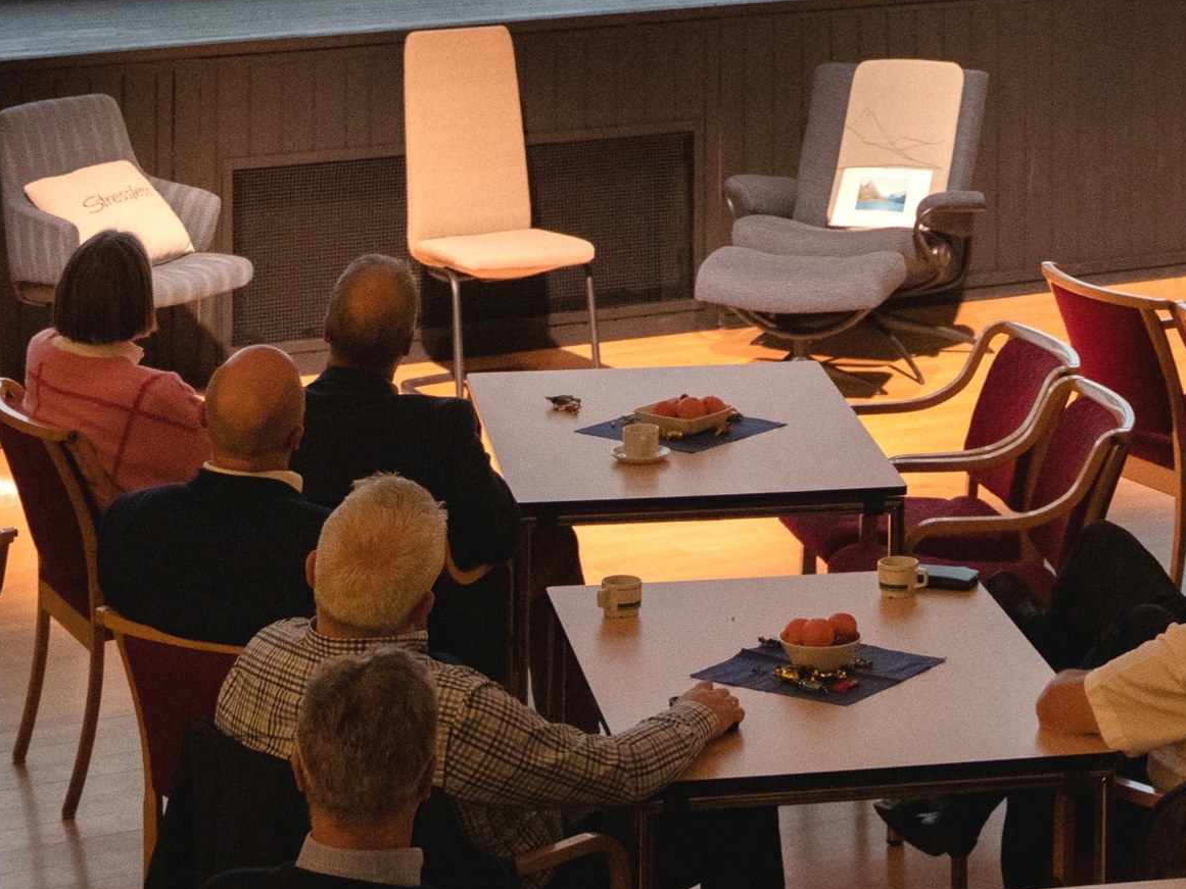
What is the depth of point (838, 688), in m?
4.750
